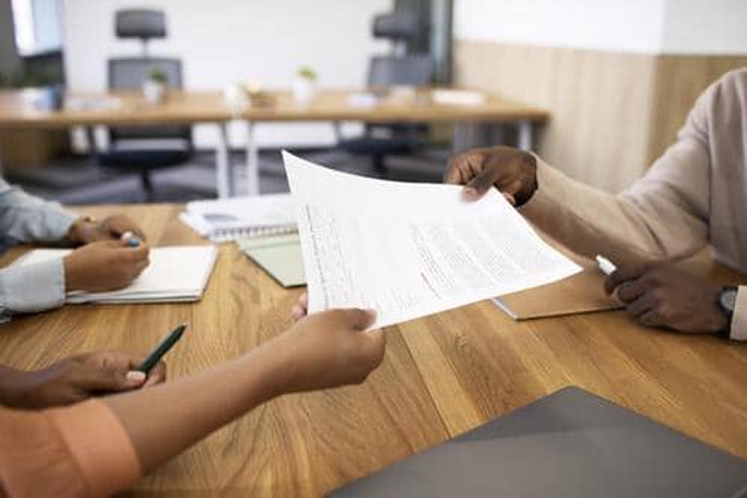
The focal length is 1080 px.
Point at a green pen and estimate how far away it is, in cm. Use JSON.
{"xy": [162, 349], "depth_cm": 99.0}
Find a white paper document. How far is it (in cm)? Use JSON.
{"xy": [411, 246], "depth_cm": 107.1}
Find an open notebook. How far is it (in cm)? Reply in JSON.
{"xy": [154, 278], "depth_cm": 125.0}
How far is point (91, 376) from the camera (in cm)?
96.4
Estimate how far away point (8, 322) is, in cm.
115.6
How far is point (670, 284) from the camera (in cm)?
116.3
